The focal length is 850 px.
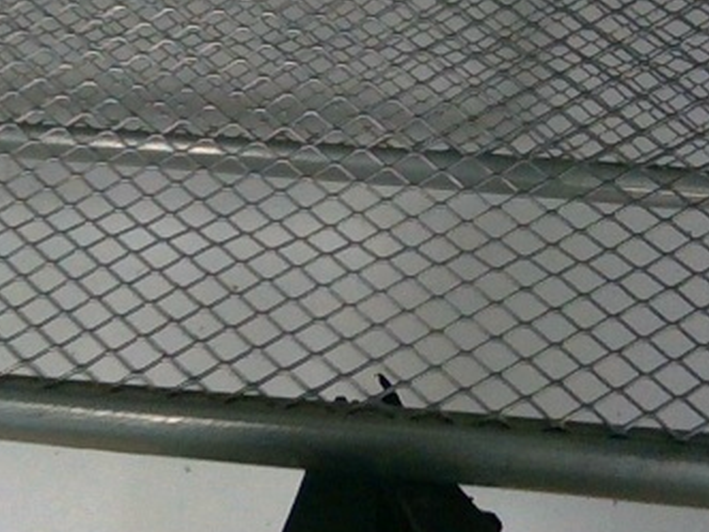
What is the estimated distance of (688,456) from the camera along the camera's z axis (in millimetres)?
80

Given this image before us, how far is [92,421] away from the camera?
0.248 feet

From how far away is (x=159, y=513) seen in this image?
0.168m

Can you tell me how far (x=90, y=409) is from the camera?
0.248ft

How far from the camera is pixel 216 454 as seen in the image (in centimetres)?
8.0

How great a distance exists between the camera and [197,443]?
79 millimetres
